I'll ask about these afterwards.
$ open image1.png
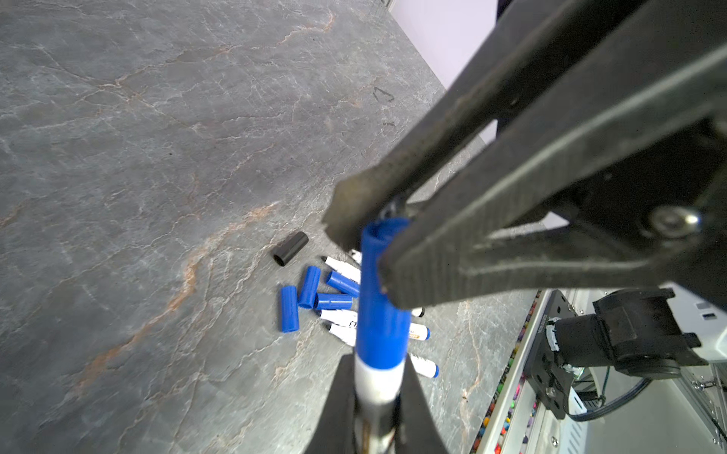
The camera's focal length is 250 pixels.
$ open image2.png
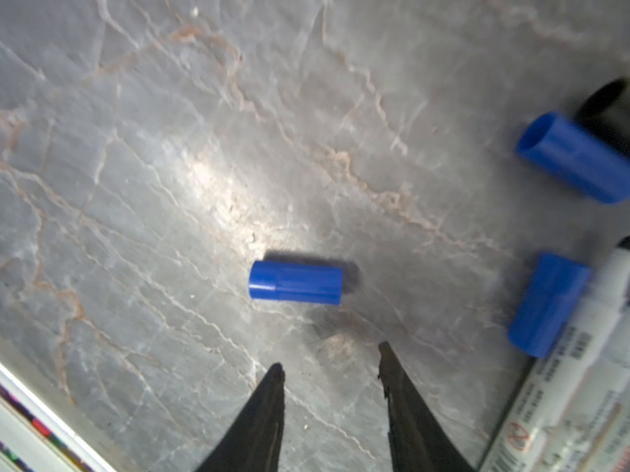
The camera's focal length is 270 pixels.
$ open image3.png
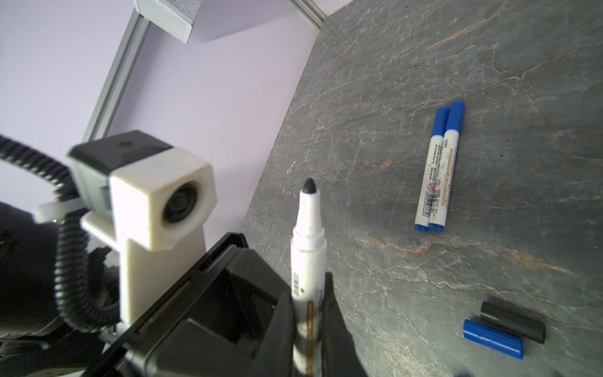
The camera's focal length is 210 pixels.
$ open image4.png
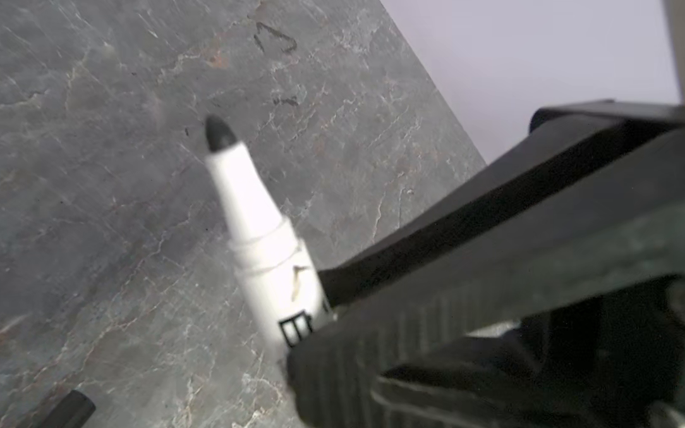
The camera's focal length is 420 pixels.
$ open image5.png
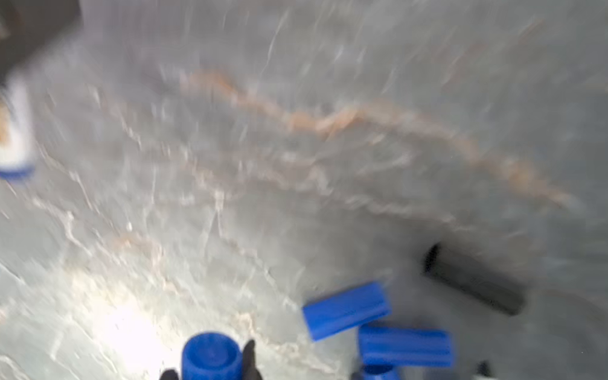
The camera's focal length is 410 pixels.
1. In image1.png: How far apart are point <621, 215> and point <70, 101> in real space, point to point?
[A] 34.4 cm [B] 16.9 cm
[A]
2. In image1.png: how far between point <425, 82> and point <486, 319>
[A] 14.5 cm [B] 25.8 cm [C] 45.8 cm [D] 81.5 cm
[C]
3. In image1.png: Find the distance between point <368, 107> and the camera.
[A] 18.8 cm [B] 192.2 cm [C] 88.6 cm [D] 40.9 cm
[D]
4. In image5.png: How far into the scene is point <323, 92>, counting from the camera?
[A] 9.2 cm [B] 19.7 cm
[B]
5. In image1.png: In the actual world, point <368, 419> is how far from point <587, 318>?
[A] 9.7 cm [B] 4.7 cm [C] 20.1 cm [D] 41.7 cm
[D]
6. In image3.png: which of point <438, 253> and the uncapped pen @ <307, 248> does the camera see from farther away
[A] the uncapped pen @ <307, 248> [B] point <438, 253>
[B]
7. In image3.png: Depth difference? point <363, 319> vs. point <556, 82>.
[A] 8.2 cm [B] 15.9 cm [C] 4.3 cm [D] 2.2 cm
[A]
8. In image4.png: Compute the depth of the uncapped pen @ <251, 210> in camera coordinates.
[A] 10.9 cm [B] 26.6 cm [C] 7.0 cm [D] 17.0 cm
[C]
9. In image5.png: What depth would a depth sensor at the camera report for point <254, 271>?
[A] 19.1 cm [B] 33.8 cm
[A]
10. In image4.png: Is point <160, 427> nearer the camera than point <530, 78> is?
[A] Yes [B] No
[A]
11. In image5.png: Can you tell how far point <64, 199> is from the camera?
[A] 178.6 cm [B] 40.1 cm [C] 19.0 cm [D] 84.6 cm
[C]
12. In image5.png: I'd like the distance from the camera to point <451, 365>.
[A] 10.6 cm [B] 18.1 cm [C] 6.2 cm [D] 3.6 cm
[B]
